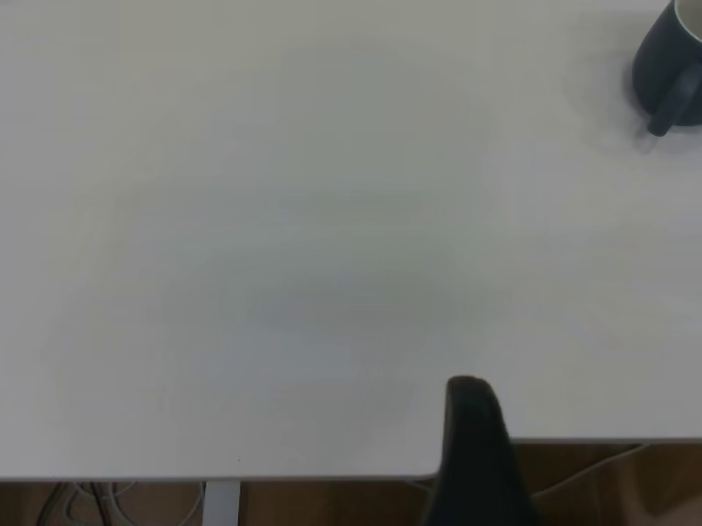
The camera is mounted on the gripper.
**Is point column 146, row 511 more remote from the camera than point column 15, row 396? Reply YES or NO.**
YES.

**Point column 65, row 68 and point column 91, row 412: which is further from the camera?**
Point column 65, row 68.

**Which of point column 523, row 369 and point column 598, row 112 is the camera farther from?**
Point column 598, row 112.

